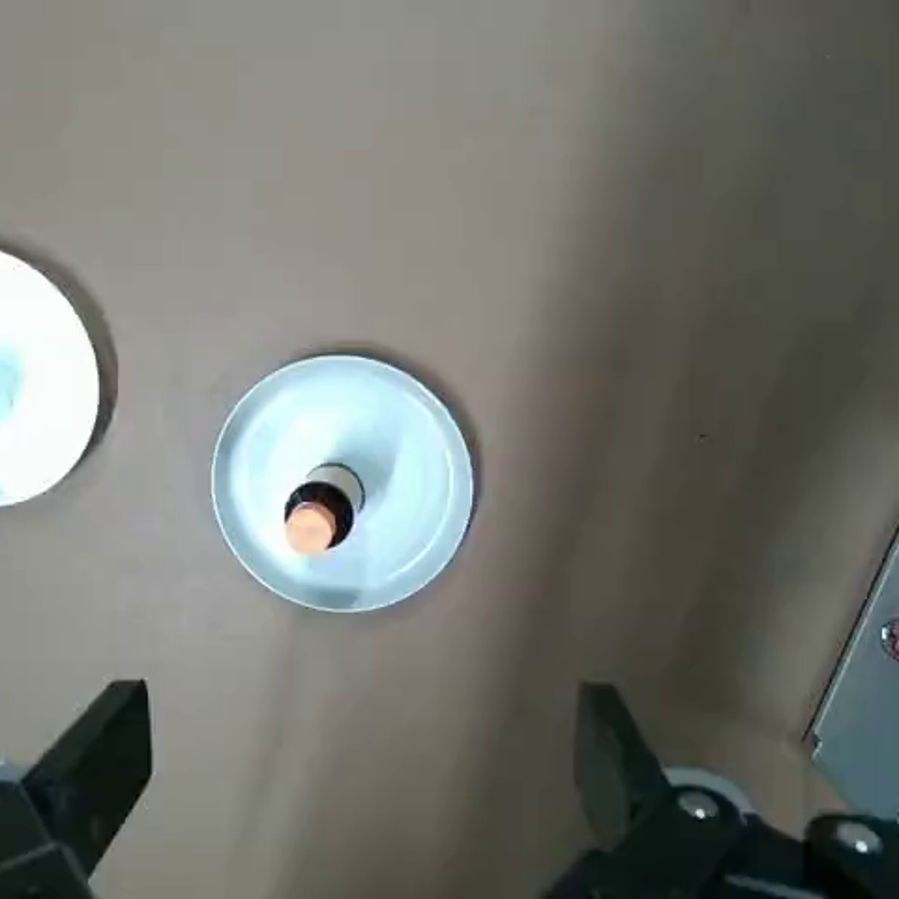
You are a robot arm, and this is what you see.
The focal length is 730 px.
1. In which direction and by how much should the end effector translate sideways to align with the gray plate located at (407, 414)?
right: 0.1 in
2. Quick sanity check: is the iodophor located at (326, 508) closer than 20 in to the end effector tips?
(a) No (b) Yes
(b)
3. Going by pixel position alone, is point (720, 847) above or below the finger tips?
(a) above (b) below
(b)
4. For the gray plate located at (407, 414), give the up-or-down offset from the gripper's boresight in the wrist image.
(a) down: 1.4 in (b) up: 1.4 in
(b)
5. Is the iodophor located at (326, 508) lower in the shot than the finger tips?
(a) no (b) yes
(a)
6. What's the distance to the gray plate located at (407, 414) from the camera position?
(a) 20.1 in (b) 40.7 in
(a)
